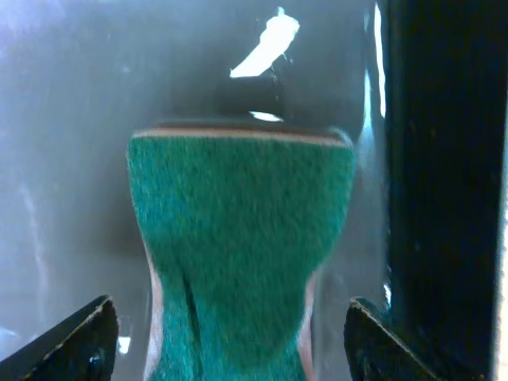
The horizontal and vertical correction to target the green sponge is 0.1in right and 1.5in up.
